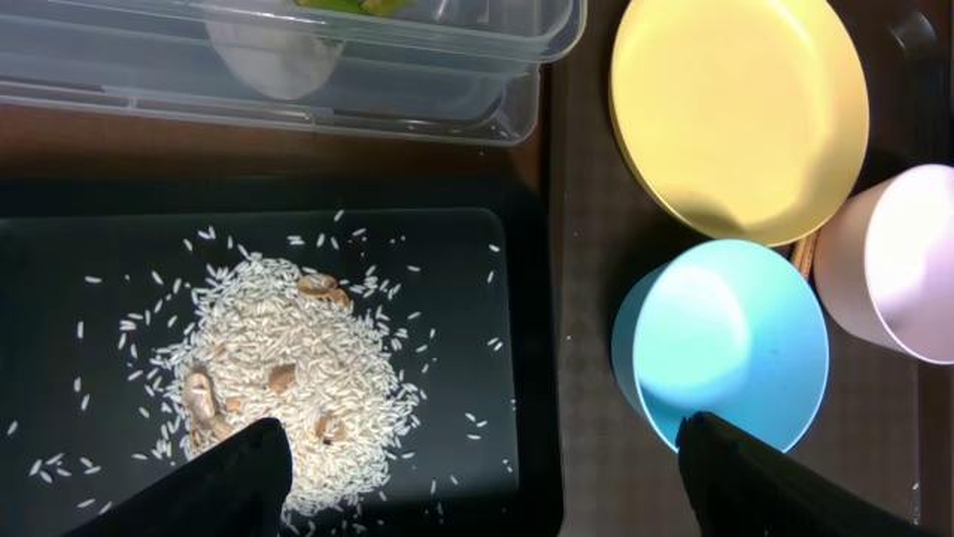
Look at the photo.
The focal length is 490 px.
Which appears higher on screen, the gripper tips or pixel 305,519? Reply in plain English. The gripper tips are higher in the picture.
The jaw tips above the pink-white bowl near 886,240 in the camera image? No.
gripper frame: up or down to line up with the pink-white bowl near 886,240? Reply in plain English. You'd move down.
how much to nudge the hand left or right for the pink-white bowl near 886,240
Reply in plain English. I'd say 27.1 centimeters right.
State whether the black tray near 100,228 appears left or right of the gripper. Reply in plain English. Confirmed: left.
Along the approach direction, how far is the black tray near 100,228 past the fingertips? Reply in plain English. Approximately 13.9 centimeters.
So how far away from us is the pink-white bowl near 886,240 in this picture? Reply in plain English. It's about 32.0 centimeters away.
